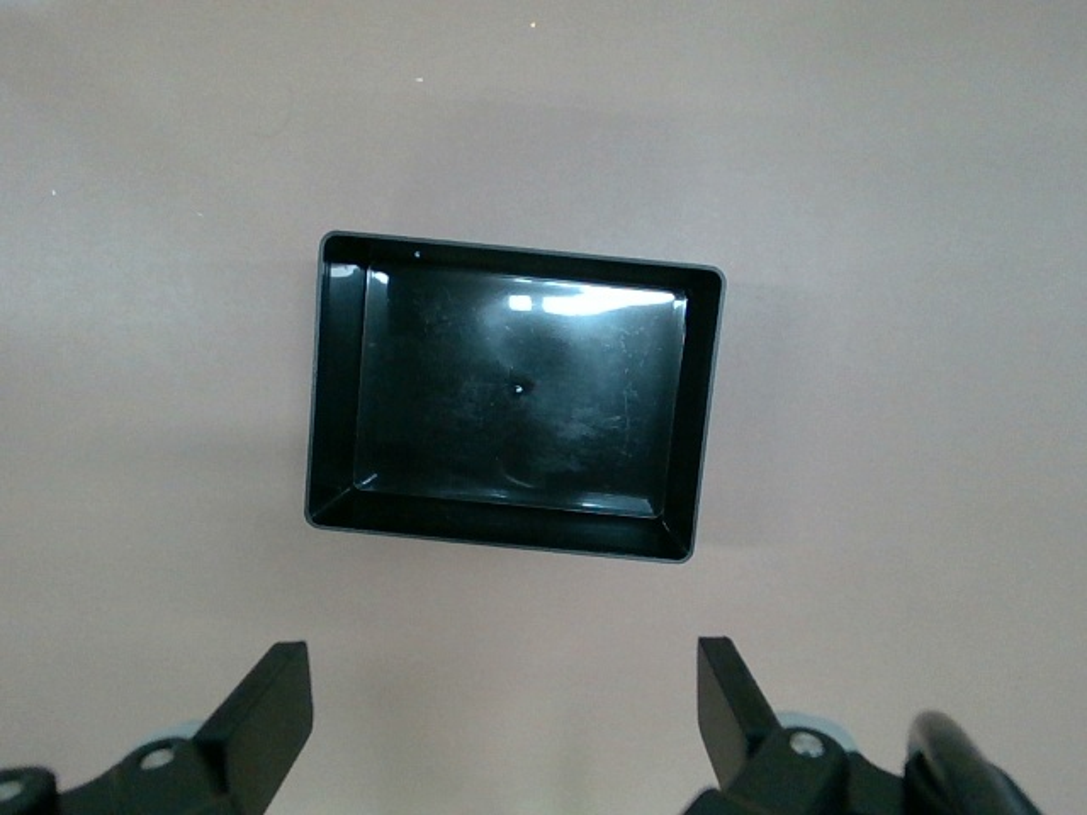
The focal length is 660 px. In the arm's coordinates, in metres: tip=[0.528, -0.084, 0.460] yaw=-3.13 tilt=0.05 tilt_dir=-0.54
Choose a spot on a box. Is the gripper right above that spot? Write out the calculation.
Box: at (698, 408)
Spot straight below the gripper: (552, 428)
Error right in the image ≈ 0.126 m
Error up in the image ≈ 0.024 m
Image right, in the arm's axes = (cos(yaw), sin(yaw)) = (cos(-3.13), sin(-3.13)) = (-1.000, -0.012)
Image up, in the arm's axes = (-sin(yaw), cos(yaw)) = (0.012, -1.000)
Move = error right * image right + error up * image up = 0.126 * (-1.000, -0.012) + 0.024 * (0.012, -1.000) = (-0.126, -0.026) m
New position = tip + move = (0.528, -0.084) + (-0.126, -0.026) = (0.402, -0.110) m
Distance to move = sqrt((-0.126)^2 + (-0.026)^2) = 0.129 m
Lined up (within 0.02 m)? 0.129 >= 0.02, so no
